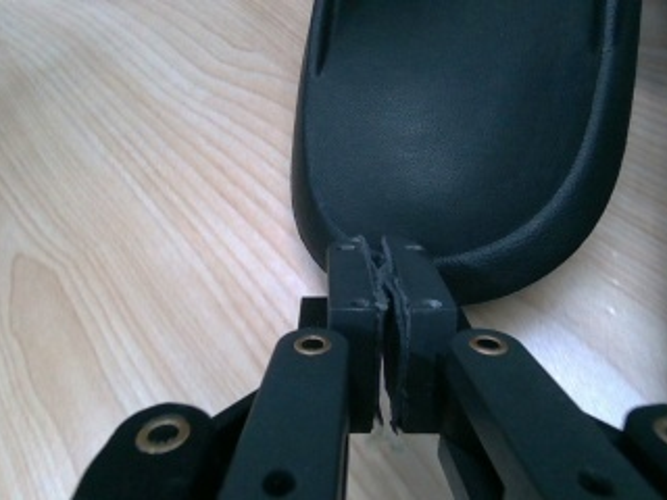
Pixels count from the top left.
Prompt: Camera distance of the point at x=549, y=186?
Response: Somewhere near 9.3 cm.

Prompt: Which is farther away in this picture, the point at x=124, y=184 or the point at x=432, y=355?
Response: It would be the point at x=124, y=184.

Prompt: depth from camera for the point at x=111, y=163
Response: Depth: 19.0 cm.

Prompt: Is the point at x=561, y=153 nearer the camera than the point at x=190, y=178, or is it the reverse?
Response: That's the point at x=561, y=153.

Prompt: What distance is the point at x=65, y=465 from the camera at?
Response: The camera is 13.0 cm from the point at x=65, y=465.

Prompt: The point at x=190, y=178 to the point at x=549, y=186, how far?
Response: Just about 12.9 cm.

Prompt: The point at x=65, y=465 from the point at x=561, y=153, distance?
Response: Somewhere around 15.4 cm.

